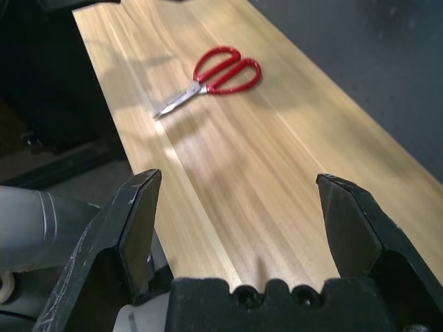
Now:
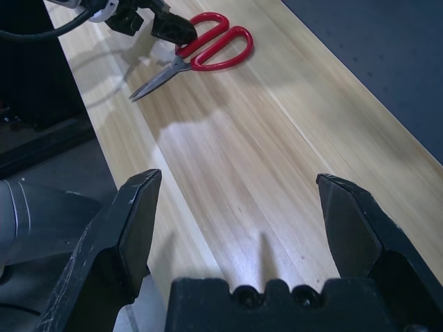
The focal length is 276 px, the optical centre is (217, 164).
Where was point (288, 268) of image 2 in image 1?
[297, 270]
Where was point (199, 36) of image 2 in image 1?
[214, 65]
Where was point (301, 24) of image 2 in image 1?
[305, 58]
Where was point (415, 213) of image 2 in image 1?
[414, 222]
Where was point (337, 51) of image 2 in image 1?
[338, 80]
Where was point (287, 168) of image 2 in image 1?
[295, 181]
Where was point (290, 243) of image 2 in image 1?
[299, 247]
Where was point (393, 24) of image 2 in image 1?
[385, 57]
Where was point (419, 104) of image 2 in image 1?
[412, 126]
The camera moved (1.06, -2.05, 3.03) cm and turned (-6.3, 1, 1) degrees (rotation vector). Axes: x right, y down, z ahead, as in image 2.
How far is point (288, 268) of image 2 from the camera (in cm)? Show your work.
Same point in image 1: (297, 270)
Lens distortion: small
Without the rotation = (297, 270) rotated by (6.3, -1, -1) degrees = (291, 235)
Parallax in y = 235 - 268 = -33 px
Pixels from centre = 235 - 164 = 71 px
Depth = (focal length * move down - pixels from centre * move ahead) / parallax = (276 * (-2.05) - 71 * 3.03) / (-33) = (-565.8 - 215.13) / (-33) = -780.93 / (-33) = 23.7 cm
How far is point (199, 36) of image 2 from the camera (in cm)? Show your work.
Same point in image 1: (214, 65)
Lens distortion: small
Without the rotation = (214, 65) rotated by (6.3, -1, -1) degrees = (207, 29)
Parallax in x = 207 - 199 = 8 px, too small to triangulate
Estimated depth ~ 35.3 cm
